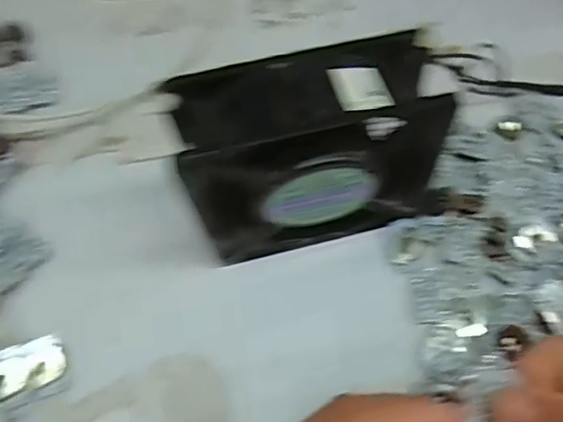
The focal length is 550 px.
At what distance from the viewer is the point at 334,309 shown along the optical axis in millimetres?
302

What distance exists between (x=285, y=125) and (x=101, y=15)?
240 mm

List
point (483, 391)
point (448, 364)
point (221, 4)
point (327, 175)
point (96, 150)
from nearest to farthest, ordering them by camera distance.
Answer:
point (483, 391)
point (327, 175)
point (448, 364)
point (96, 150)
point (221, 4)

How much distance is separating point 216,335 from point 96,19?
0.242 m

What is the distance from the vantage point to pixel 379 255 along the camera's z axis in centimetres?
30.4

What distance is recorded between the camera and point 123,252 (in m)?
0.324

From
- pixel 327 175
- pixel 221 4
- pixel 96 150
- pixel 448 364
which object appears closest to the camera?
pixel 327 175

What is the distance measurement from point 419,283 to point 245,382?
0.108m

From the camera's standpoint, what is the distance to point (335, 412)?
0.190 meters

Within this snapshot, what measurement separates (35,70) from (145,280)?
16.6 cm

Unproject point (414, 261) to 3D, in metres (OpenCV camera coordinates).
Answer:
(0.075, 0.028, 0.299)

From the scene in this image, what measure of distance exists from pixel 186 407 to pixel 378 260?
0.424 ft

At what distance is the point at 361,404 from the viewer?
191 mm

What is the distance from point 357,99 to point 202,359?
0.540 feet

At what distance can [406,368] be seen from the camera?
0.925 feet

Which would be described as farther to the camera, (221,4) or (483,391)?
(221,4)

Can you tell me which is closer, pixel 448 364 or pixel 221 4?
pixel 448 364

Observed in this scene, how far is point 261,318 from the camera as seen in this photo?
304 mm

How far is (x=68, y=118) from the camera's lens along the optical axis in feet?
1.189

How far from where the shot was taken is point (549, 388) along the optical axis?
7.80 inches

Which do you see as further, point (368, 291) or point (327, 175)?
point (368, 291)

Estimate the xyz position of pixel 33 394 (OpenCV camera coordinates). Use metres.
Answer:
(-0.124, 0.093, 0.286)

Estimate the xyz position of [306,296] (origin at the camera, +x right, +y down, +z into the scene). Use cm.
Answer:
(1.5, 4.8, 30.6)
